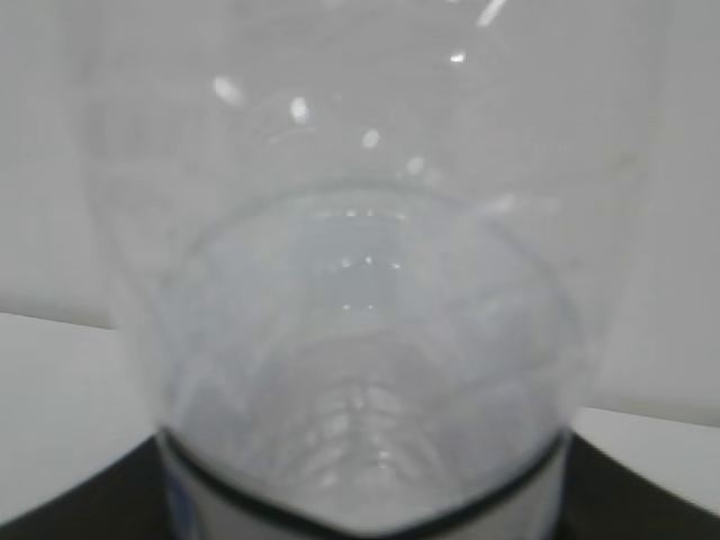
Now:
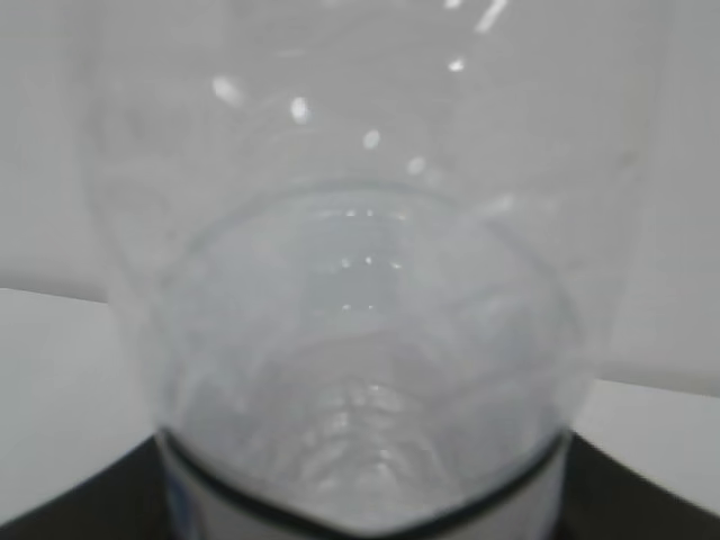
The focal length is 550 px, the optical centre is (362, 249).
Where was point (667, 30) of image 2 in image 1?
[647, 85]
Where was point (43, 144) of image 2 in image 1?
[54, 179]
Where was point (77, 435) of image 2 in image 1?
[85, 462]
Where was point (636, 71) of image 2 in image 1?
[618, 121]
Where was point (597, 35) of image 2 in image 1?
[581, 88]
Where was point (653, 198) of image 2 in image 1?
[636, 237]
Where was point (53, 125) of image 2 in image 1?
[65, 161]
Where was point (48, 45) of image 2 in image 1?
[63, 87]
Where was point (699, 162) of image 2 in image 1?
[679, 205]
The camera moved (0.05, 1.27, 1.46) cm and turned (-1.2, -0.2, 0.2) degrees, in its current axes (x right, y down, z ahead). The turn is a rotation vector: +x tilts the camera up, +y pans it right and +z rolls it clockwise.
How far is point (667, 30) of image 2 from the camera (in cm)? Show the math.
In image 1: (647, 85)
Lens distortion: small
With the camera's turn undone = (647, 85) rotated by (1.2, 0.2, -0.2) degrees = (651, 71)
Disparity in y = 71 - 30 = 41 px
Pixels from centre = 71 - 249 = -178 px
Depth = (focal length * move down - pixels from centre * move ahead) / disparity = (550 * 1.27 - (-178) * 1.46) / 41 = (698.5 - (-259.88)) / 41 = 958.38 / 41 = 23.4 cm
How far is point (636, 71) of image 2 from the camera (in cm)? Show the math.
In image 1: (618, 121)
Lens distortion: small
With the camera's turn undone = (618, 121) rotated by (1.2, 0.2, -0.2) degrees = (621, 108)
Disparity in y = 108 - 71 = 37 px
Pixels from centre = 108 - 249 = -141 px
Depth = (focal length * move down - pixels from centre * move ahead) / disparity = (550 * 1.27 - (-141) * 1.46) / 37 = (698.5 - (-205.86)) / 37 = 904.36 / 37 = 24.4 cm
